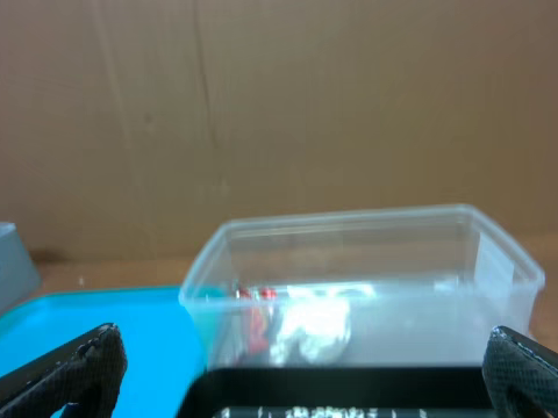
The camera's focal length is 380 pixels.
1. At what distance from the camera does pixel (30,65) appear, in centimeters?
In camera coordinates, pixel (30,65) has a depth of 59.8 cm.
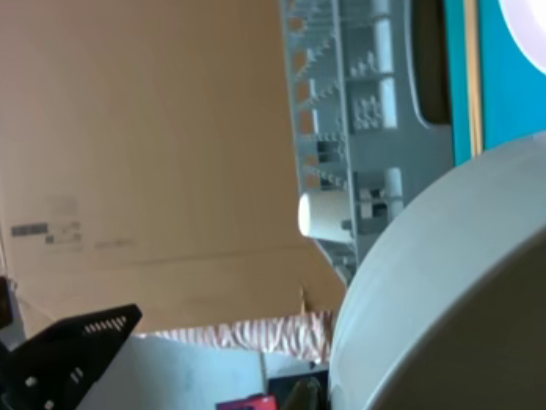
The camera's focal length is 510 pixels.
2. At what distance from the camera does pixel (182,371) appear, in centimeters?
In camera coordinates, pixel (182,371) has a depth of 336.6 cm.
